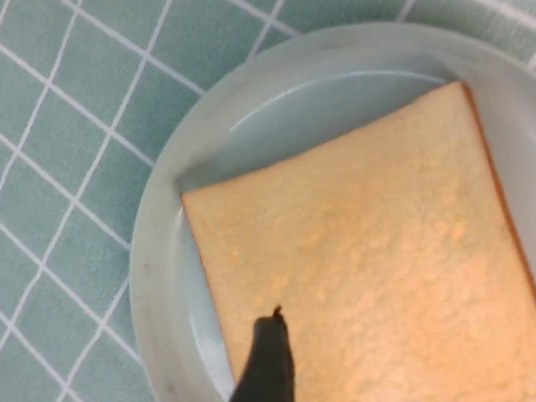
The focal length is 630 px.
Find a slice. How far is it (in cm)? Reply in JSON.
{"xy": [360, 236], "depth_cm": 22.3}
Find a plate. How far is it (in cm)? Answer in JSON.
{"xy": [338, 76], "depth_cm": 25.8}
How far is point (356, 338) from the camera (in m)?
0.22
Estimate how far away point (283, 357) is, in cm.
10.3
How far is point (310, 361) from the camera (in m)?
0.23
